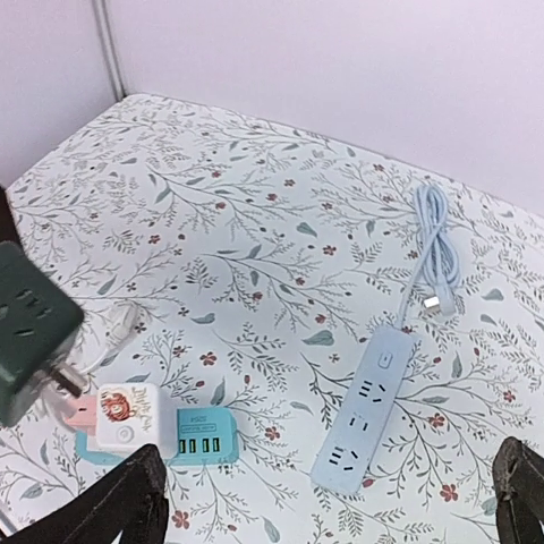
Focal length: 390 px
If this photo were mirrored by mistake, on which side of the dark green cube adapter would the white power strip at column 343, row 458 appear, left or right? left
The gripper is over the dark green cube adapter and must go to the white power strip. Which way across the image should it move, right or left? right
Would the lens need a shorter focus distance for the white power strip than for the dark green cube adapter? no
Suppose the dark green cube adapter and the white power strip traded spots. Would the dark green cube adapter then be nearer the camera than the white power strip? no
